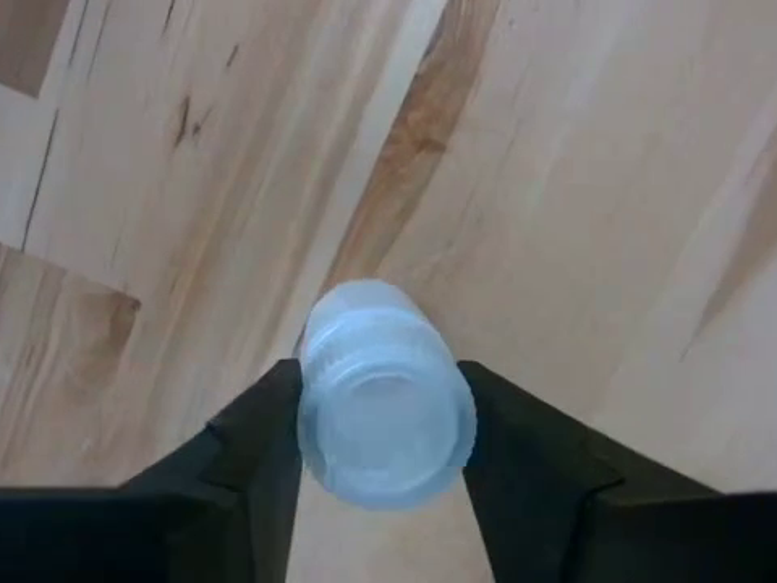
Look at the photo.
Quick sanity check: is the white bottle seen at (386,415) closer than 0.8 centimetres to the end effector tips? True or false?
false
